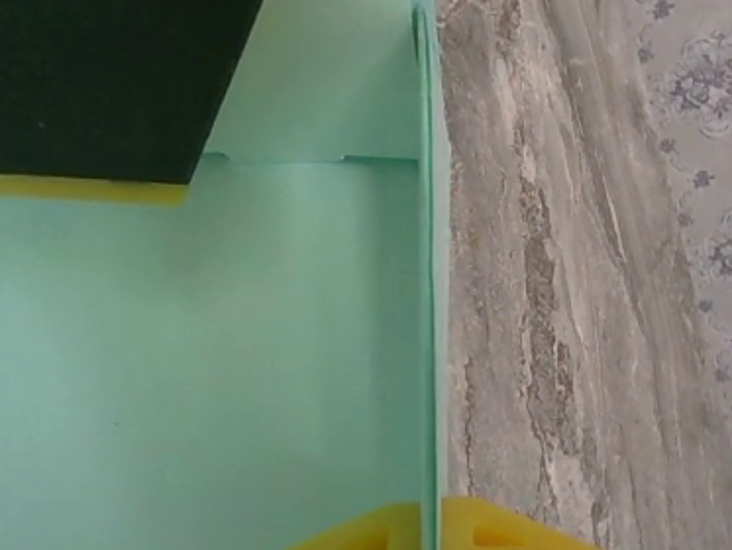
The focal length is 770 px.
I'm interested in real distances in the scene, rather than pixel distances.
The estimated distance from pixel (138, 63) to pixel (334, 116) is 4.9 centimeters.
The estimated distance from pixel (646, 289) to pixel (293, 411) is 35.1 centimeters.
The estimated distance from pixel (369, 521) to pixel (456, 199) is 21.4 centimeters.
